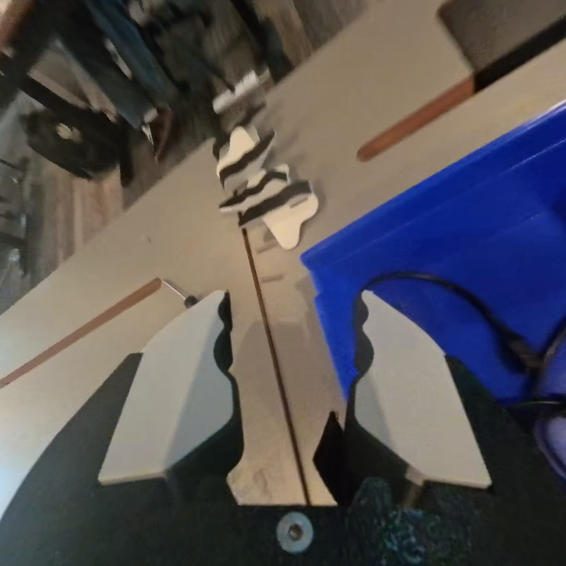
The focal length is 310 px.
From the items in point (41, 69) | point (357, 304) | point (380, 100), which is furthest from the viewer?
point (41, 69)

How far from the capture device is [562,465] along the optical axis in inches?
7.42

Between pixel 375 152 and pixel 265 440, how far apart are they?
1.037ft

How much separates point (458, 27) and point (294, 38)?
1.462 m

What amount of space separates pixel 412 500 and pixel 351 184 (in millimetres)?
317

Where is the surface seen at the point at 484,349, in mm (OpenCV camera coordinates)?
(156, 53, 232)

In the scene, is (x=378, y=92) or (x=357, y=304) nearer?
(x=357, y=304)

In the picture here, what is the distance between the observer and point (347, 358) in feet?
0.641

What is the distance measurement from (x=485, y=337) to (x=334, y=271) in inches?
5.02

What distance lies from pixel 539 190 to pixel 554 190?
1.5 cm

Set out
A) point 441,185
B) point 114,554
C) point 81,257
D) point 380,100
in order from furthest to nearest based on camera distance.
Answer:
point 81,257 > point 380,100 > point 441,185 > point 114,554

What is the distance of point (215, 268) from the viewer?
40.8 cm

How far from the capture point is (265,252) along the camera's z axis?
373mm

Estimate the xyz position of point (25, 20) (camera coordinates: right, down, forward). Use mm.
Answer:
(-920, -927, 1262)

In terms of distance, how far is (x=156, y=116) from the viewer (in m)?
1.789

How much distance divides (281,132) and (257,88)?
136.5 cm

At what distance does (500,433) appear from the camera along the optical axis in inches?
2.56

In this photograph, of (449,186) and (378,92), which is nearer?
(449,186)

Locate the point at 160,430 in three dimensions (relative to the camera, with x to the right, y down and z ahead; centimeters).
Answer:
(-2.7, 3.3, 6.7)

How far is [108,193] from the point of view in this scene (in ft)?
6.853

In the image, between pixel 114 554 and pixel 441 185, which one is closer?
pixel 114 554

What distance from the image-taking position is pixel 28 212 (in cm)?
272.3

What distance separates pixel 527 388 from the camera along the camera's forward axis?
21.1cm
